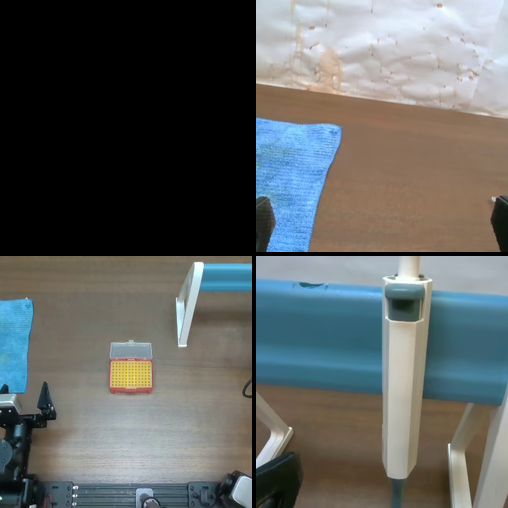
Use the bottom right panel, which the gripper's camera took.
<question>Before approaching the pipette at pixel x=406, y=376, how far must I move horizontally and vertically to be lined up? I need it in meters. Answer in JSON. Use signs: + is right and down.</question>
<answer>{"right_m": -0.002, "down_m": -0.014}</answer>
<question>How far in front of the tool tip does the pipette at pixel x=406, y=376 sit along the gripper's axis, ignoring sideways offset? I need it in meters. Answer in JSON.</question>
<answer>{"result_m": 0.048}</answer>
